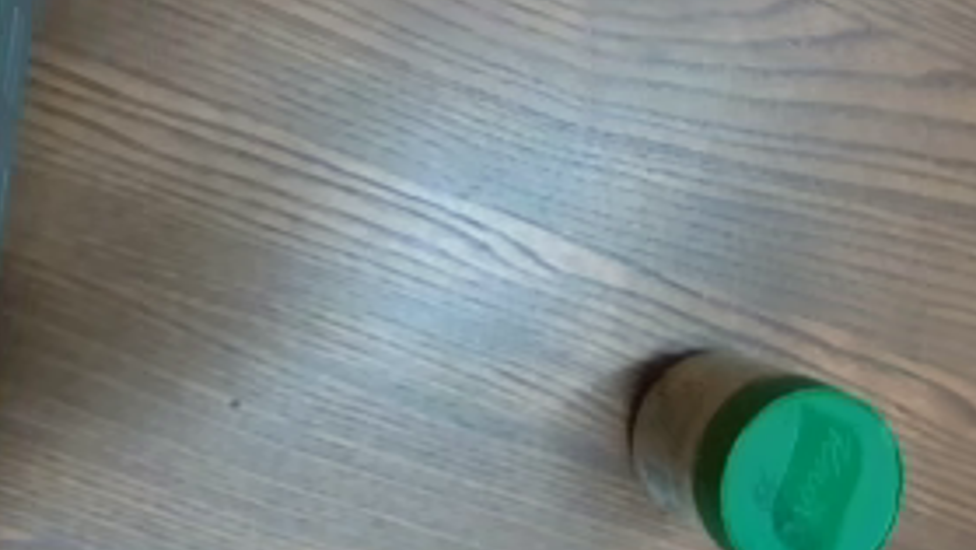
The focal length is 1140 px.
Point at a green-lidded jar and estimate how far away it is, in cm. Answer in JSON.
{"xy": [764, 450], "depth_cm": 36.0}
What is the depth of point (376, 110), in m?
0.41
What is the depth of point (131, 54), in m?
0.39
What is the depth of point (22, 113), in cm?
38.6
